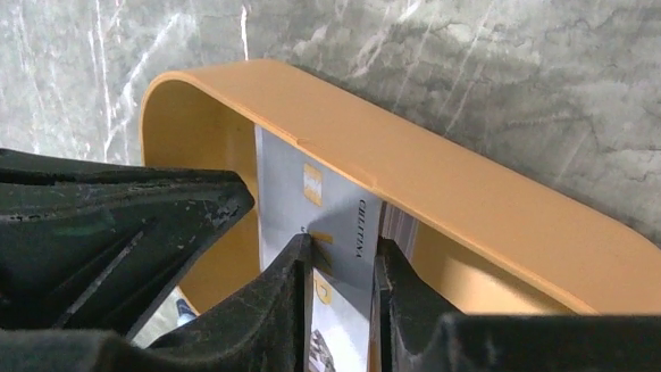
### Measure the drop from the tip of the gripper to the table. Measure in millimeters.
27

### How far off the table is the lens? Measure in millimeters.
121

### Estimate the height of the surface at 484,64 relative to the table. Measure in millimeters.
0

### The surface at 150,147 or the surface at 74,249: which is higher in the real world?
surface at 74,249

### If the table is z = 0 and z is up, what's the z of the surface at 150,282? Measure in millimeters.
62

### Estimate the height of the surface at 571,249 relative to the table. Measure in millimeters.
29

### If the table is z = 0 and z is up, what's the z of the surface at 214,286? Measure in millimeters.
34

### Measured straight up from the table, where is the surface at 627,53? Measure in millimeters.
0

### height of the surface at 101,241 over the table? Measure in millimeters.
74

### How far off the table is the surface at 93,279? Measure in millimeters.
78

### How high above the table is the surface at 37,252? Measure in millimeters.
91

